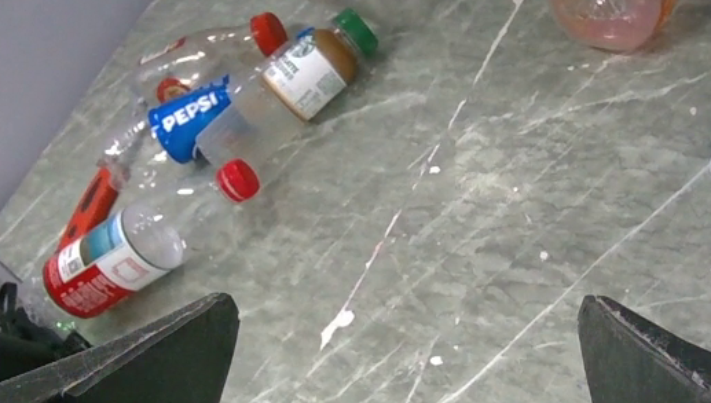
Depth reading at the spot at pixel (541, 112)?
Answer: Approximately 41.4 centimeters
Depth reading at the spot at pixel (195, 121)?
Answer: Approximately 54.2 centimeters
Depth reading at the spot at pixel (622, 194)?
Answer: Approximately 35.4 centimeters
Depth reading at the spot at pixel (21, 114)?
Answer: Approximately 74.2 centimeters
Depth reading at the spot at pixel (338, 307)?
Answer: Approximately 42.7 centimeters
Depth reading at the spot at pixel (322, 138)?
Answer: Approximately 51.7 centimeters
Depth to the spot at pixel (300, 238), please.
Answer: Approximately 47.7 centimeters
